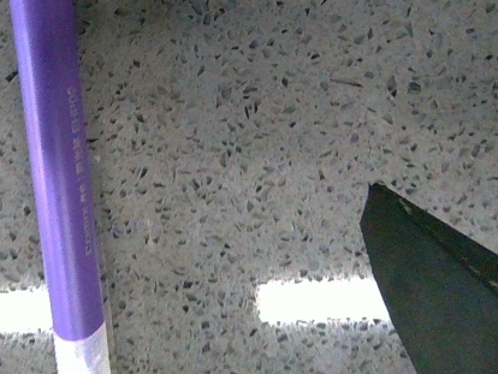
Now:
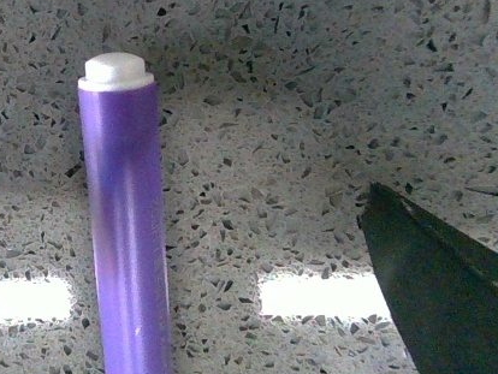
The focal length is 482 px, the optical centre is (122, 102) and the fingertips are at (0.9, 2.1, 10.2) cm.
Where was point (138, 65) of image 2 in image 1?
out of view
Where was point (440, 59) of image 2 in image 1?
out of view
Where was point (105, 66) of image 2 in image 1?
out of view
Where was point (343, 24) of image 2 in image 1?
out of view
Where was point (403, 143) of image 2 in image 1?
[277, 43]
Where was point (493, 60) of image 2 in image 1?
out of view
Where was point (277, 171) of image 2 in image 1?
[177, 70]
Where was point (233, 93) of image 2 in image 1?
[138, 5]
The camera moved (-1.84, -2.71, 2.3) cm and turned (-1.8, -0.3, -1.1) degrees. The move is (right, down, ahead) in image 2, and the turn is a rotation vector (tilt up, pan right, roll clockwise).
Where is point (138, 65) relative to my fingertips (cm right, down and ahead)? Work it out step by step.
Same point in image 1: out of view, so can't triangulate
Estimated depth ≈ 9.6 cm
Right of the camera = (x − centre x) × depth ÷ focal length = (138 − 122) × 9.6 ÷ 482 = 0.3 cm
Down from the camera = (y − centre y) × depth ÷ focal length = (65 − 102) × 9.6 ÷ 482 = -0.7 cm
Offset = (right, down, depth) − fingertips = (0.3, -0.7, 9.6) − (0.9, 2.1, 10.2) = (-0.6, -2.8, -0.6) cm
Between the fingers? no
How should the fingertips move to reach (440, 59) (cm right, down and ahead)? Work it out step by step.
Same point in image 1: out of view, so can't triangulate
Estimated depth ≈ 9.8 cm
Right of the camera = (x − centre x) × depth ÷ focal length = (440 − 122) × 9.8 ÷ 482 = 6.5 cm
Down from the camera = (y − centre y) × depth ÷ focal length = (59 − 102) × 9.8 ÷ 482 = -0.9 cm
Offset = (right, down, depth) − fingertips = (6.5, -0.9, 9.8) − (0.9, 2.1, 10.2) = (5.6, -3.0, -0.4) cm
Between the fingers? no
